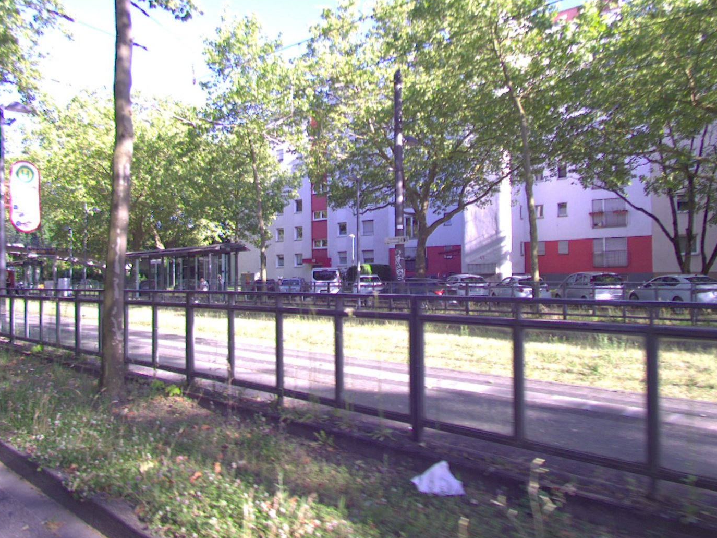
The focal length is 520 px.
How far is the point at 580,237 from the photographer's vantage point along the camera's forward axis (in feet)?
126

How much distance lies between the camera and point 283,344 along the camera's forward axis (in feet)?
34.9

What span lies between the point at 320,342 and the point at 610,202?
32.9m

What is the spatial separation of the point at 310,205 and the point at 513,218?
21.8 m

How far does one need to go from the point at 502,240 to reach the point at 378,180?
492 inches

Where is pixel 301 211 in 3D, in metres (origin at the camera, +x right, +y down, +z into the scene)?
(-5.93, -5.82, 53.47)

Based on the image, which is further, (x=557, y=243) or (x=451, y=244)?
(x=451, y=244)

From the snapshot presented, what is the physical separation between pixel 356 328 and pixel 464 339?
3.69 metres

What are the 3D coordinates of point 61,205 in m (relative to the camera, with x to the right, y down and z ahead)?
(-21.40, -4.48, 37.16)

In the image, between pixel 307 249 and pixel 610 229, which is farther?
pixel 307 249

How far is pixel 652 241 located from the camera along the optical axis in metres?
35.8

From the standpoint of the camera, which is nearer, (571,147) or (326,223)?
(571,147)

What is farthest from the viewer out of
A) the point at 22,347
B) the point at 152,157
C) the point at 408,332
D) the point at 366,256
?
the point at 366,256

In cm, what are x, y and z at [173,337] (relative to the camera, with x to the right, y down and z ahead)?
(-333, 121, 935)

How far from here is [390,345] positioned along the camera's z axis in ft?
34.4

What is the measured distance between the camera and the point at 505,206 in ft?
123

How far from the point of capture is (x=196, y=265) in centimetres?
7159

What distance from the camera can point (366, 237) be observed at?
160 feet

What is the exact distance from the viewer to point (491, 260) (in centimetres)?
3772

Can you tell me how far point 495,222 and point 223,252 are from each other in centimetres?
2123

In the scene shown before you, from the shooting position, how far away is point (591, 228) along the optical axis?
3797 cm

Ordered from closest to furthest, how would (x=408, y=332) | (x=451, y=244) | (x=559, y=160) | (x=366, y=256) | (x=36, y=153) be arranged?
(x=408, y=332), (x=559, y=160), (x=36, y=153), (x=451, y=244), (x=366, y=256)

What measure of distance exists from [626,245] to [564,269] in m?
4.41
